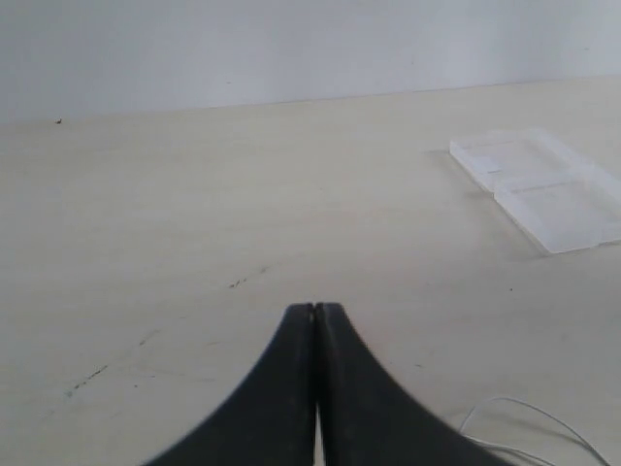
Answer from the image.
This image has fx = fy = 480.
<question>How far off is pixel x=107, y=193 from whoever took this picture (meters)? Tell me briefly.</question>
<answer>0.493 m from the camera.</answer>
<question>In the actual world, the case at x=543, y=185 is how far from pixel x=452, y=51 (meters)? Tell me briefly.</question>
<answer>Roughly 0.271 m in a straight line.</answer>
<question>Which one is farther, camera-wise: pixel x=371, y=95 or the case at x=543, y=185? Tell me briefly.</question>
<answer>Pixel x=371, y=95 is the more distant one.</answer>
